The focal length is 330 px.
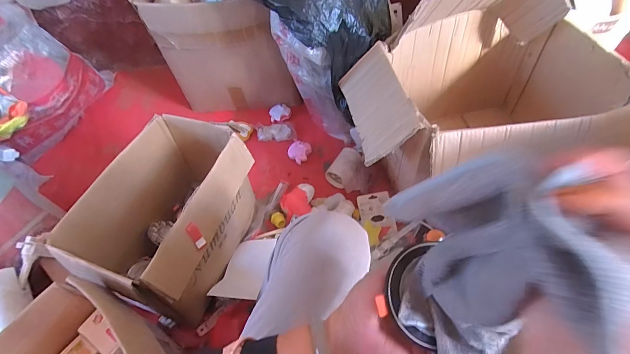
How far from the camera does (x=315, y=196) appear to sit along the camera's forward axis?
0.997 m

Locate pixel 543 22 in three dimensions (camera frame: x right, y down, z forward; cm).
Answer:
(56.6, -38.4, 82.3)

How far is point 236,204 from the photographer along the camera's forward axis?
815 millimetres

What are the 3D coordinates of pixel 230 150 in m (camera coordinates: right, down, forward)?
(-0.181, -0.056, 0.708)

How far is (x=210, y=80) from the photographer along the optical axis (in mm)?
1101

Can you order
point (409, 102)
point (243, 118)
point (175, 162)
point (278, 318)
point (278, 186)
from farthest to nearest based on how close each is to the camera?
point (243, 118)
point (278, 186)
point (175, 162)
point (409, 102)
point (278, 318)

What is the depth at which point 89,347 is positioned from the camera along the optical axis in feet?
1.977

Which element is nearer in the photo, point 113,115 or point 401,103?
point 401,103

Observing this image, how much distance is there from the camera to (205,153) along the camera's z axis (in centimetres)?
88.6

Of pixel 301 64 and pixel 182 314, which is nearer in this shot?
pixel 182 314

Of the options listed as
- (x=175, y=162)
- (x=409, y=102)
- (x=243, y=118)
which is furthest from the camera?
(x=243, y=118)

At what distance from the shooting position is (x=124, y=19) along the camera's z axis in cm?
123.2

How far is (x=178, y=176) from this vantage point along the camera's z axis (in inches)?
34.28

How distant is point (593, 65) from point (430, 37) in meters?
0.389

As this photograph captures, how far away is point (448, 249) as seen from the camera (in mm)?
249

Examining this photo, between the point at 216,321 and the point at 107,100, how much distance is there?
3.128ft

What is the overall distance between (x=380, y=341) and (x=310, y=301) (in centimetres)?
12.6

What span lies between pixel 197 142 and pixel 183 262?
1.152 ft

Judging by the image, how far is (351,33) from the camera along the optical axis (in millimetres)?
776

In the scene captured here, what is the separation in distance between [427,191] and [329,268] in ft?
0.743

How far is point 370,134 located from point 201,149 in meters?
0.442

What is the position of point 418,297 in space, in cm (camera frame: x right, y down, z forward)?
(9.3, 10.9, 30.0)
